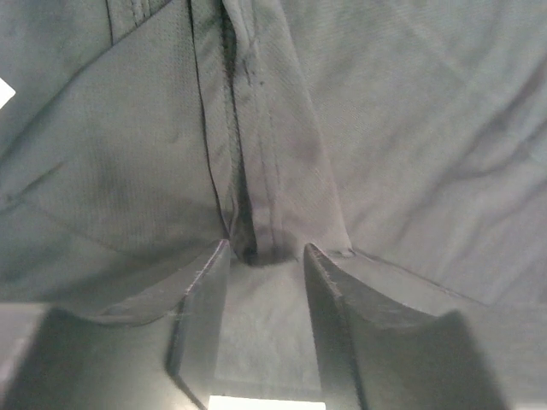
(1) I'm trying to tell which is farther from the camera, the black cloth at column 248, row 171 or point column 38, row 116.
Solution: The black cloth at column 248, row 171.
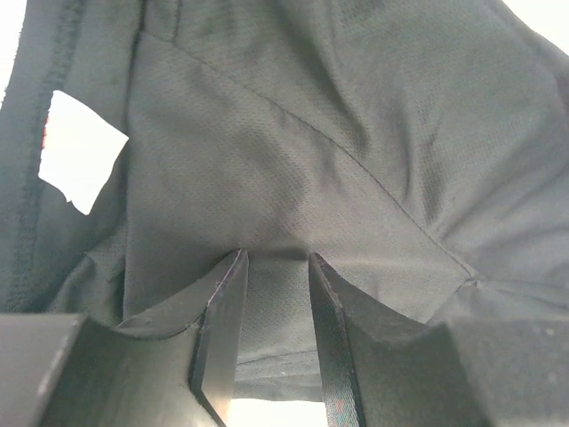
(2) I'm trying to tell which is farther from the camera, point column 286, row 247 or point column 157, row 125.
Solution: Point column 286, row 247.
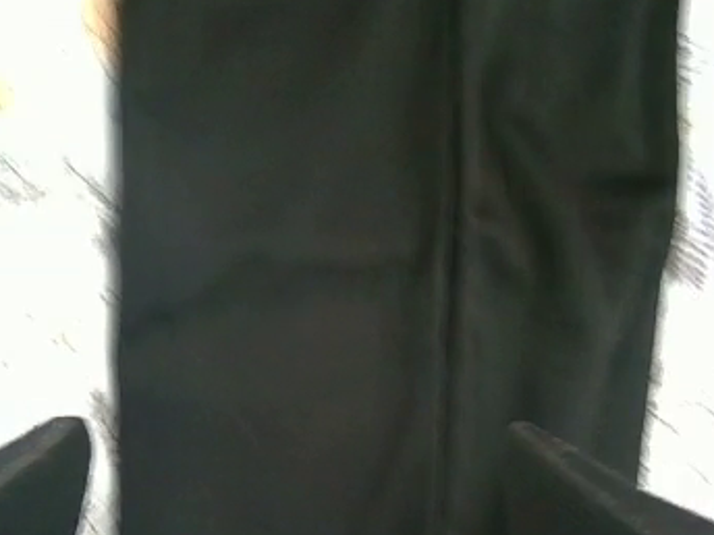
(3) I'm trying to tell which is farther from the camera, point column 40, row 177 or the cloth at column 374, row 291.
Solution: The cloth at column 374, row 291.
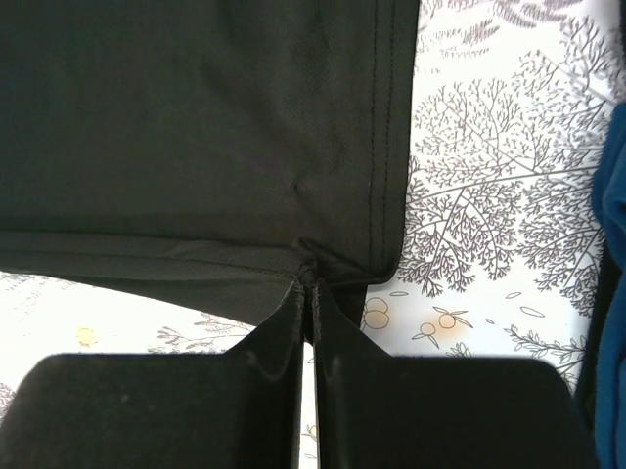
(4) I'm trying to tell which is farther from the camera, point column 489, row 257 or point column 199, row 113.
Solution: Point column 199, row 113.
